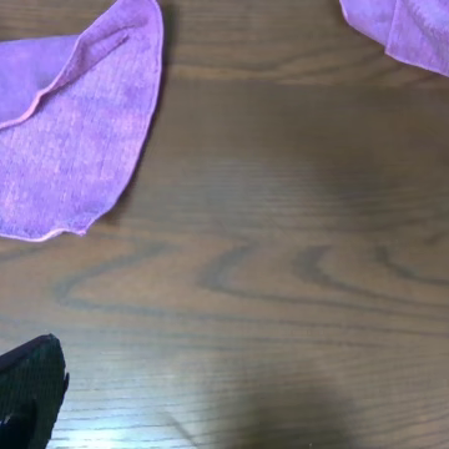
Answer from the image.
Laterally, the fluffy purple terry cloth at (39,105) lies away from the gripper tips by 225mm left.
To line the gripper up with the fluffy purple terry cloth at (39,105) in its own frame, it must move 9mm up.
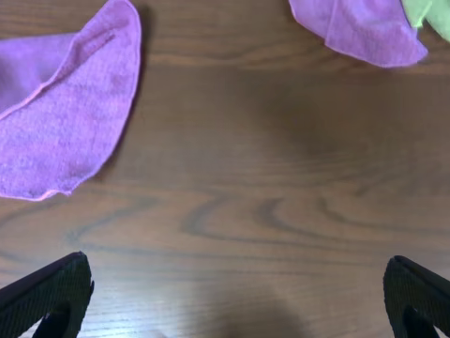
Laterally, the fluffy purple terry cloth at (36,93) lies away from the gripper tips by 252mm left.
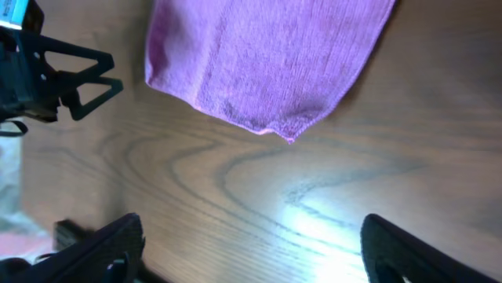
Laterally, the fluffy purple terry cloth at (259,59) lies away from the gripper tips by 9mm right.
